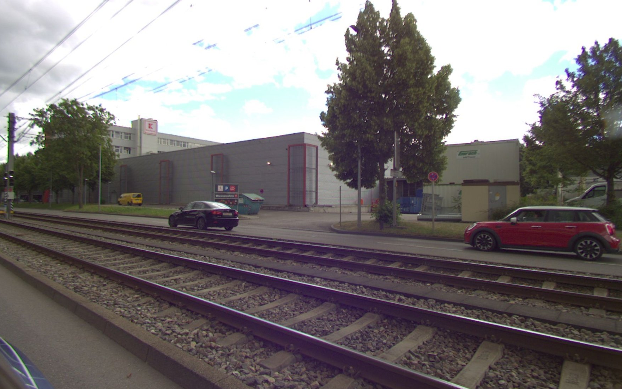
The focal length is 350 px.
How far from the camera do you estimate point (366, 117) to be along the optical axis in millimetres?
17575

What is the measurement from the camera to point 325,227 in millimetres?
20553

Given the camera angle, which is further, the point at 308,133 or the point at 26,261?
the point at 308,133

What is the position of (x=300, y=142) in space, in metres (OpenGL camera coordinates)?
(-1.35, 6.21, -43.27)

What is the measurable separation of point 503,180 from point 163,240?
19042 mm

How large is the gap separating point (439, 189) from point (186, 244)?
1989 centimetres

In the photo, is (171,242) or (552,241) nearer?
(552,241)

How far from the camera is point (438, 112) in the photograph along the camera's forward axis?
1813 cm

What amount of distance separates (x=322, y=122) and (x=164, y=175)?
1834 inches

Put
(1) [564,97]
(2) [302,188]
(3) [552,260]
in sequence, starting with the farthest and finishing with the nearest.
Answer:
(2) [302,188]
(1) [564,97]
(3) [552,260]

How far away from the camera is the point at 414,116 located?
665 inches

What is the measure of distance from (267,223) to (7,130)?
19.8 metres

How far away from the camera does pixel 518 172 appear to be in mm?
23104

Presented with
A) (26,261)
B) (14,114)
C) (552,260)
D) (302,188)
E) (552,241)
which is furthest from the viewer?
(302,188)

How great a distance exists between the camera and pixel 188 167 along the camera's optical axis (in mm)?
57128

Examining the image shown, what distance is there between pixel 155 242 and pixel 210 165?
44.1 meters

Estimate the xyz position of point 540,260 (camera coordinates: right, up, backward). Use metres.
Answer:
(5.65, -1.58, -8.88)

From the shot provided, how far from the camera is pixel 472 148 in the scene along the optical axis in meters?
24.5

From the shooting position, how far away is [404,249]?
10.6 meters

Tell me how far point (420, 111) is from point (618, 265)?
37.4ft

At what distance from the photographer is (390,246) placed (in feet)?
36.7

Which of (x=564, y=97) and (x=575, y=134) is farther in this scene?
(x=564, y=97)

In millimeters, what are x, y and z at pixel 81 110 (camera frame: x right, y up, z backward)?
(-29863, 10586, -44732)
